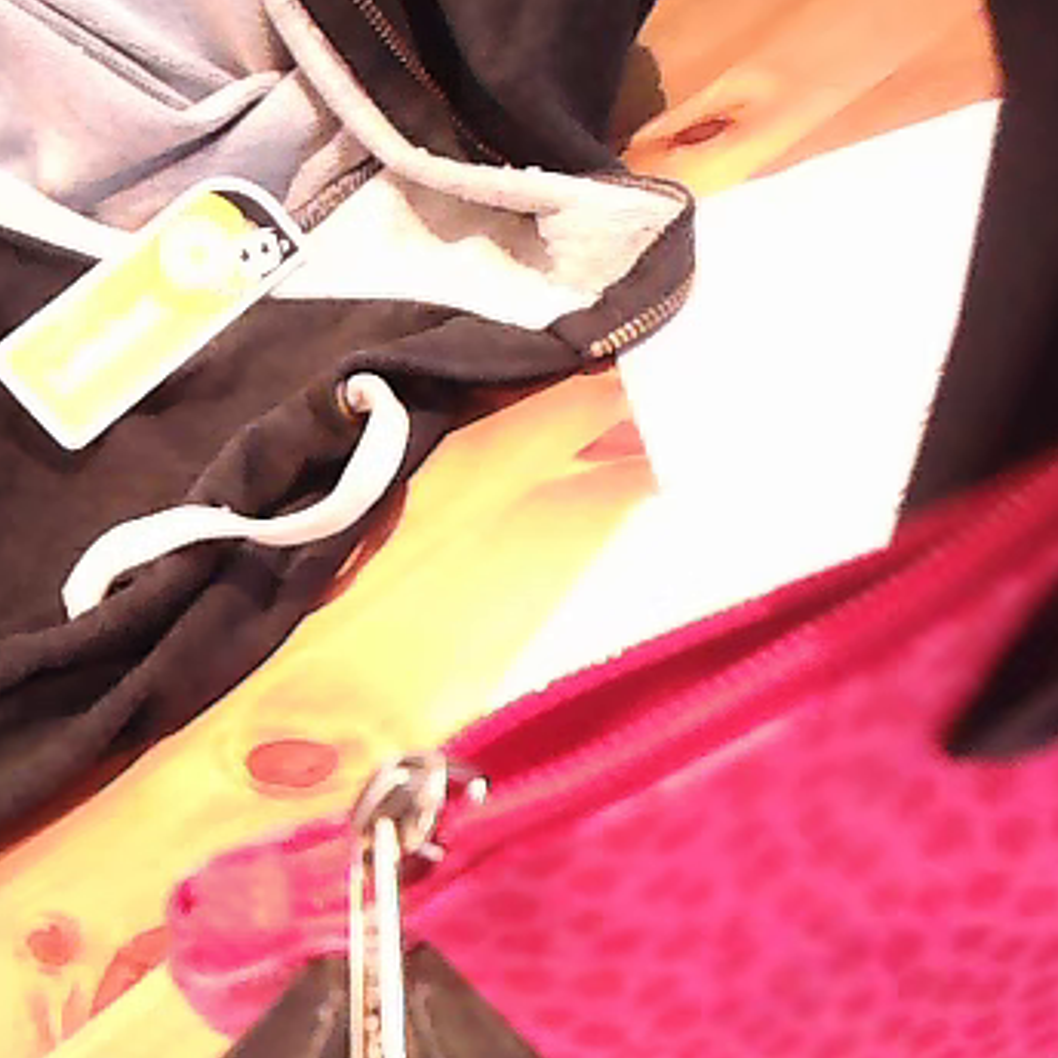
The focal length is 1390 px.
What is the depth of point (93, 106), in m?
0.397
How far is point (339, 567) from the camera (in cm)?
36.0
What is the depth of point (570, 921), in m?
0.138
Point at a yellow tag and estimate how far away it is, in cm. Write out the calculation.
Pixel: (222, 241)
Endpoints: (110, 258), (192, 354)
Size in pixels = √((192 − 110)² + (354 − 258)²) = 126 px
Physical size ≈ 3.6 cm
Depth = focal length × physical size / size in pixels = 1390 × 3.6 / 126 = 39.7 cm
